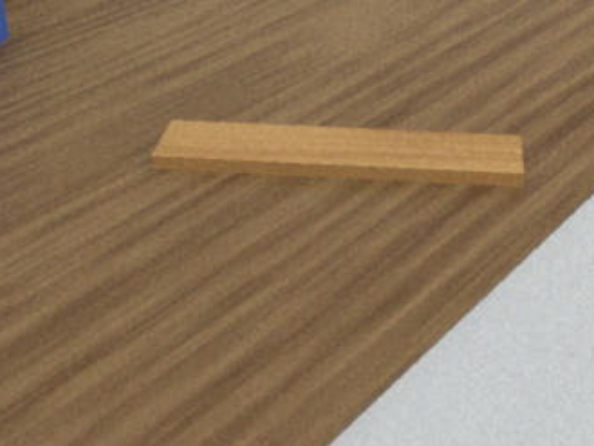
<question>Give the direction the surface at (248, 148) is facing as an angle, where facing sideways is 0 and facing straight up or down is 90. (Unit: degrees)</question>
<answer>90</answer>
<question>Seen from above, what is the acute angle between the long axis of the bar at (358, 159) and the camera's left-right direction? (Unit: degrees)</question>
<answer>8</answer>
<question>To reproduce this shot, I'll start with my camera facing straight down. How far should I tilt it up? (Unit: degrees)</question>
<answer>58</answer>
